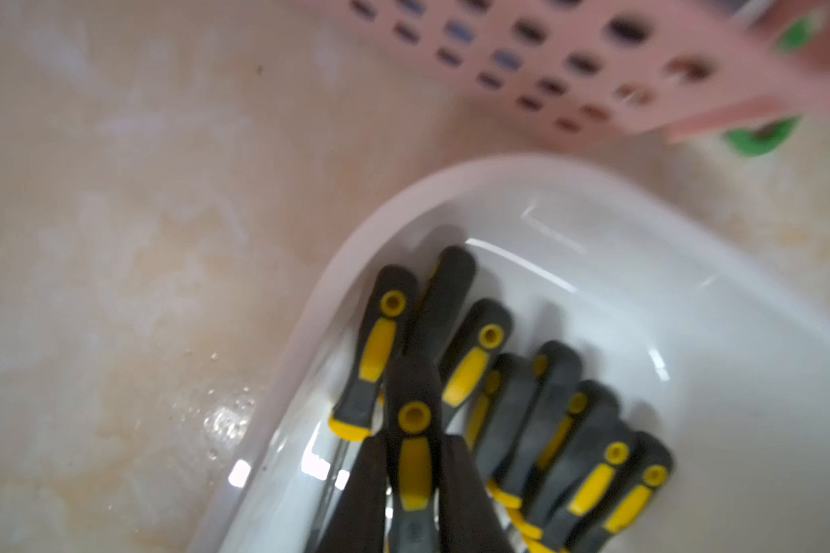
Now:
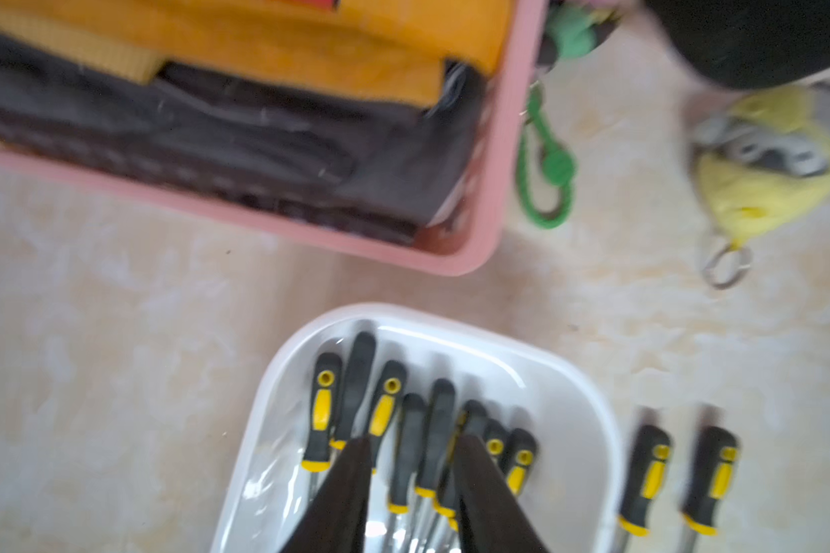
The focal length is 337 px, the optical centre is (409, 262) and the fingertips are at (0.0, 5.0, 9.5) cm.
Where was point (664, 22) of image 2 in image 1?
out of view
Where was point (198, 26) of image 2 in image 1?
out of view
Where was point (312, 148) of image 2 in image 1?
out of view
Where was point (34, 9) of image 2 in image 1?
out of view
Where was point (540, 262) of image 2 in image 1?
[719, 203]
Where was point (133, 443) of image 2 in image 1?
[66, 343]
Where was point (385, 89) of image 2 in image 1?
out of view
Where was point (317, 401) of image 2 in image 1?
[373, 337]
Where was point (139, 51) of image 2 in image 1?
out of view
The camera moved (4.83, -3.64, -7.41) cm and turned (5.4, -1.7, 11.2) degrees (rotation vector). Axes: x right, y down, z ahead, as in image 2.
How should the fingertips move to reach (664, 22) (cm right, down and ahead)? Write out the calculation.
In image 1: out of view, so can't triangulate
Estimated depth ≈ 15.9 cm
Right of the camera ≈ 12.0 cm
Down from the camera ≈ -10.7 cm
From the fingertips = (right, down, depth) - fingertips = (12.0, -10.7, 15.9) - (0.0, 5.0, 9.5) = (12.0, -15.7, 6.4) cm
Between the fingers? no
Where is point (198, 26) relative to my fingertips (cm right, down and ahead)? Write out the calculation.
In image 1: out of view, so can't triangulate
Estimated depth ≈ 11.7 cm
Right of the camera ≈ -7.3 cm
Down from the camera ≈ -7.7 cm
From the fingertips = (right, down, depth) - fingertips = (-7.3, -7.7, 11.7) - (0.0, 5.0, 9.5) = (-7.3, -12.7, 2.2) cm
Between the fingers? no
